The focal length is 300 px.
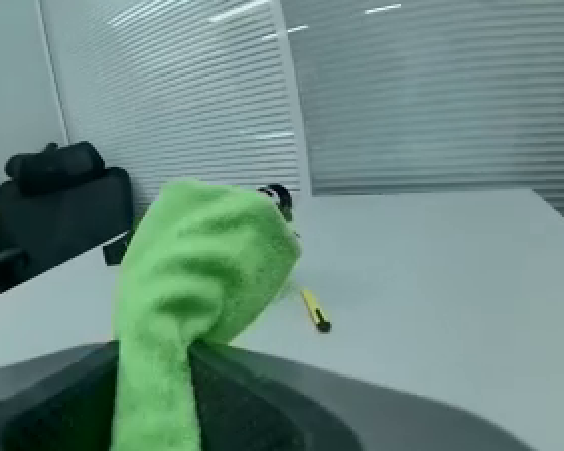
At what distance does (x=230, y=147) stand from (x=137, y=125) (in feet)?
1.307

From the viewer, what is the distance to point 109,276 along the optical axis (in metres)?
0.512

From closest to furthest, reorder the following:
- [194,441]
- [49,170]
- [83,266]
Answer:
[194,441] → [83,266] → [49,170]

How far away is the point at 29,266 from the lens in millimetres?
807

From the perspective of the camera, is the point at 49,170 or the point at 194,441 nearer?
the point at 194,441

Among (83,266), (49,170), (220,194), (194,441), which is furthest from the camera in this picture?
(49,170)

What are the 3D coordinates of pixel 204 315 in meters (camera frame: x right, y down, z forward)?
(-0.026, 0.033, 0.106)

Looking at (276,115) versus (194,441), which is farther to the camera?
(276,115)

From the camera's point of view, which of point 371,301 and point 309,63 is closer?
point 371,301

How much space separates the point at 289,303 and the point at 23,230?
1016 millimetres

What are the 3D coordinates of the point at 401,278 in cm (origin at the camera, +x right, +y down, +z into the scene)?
(17.0, 7.4, 45.3)

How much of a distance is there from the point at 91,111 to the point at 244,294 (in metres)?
1.309

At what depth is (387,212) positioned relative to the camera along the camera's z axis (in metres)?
0.702

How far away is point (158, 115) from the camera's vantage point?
0.964 m

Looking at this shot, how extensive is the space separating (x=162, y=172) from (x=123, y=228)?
0.860ft

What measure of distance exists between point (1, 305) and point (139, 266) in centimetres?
55.0

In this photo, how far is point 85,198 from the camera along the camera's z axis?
98.1 cm

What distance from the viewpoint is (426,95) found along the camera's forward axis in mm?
740

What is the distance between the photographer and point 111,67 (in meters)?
0.938

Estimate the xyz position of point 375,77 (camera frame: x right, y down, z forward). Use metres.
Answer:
(0.254, -0.359, 0.757)

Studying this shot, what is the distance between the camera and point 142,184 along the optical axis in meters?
1.093

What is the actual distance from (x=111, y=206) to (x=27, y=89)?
3.143 ft

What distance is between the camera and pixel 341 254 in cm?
54.4
